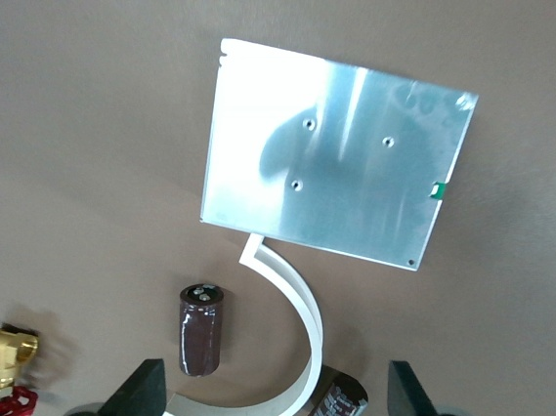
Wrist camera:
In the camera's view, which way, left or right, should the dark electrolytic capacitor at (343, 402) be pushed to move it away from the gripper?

right

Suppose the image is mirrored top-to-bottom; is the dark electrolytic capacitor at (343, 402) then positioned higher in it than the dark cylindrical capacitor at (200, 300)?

yes

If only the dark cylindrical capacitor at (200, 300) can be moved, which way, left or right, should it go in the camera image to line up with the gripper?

right

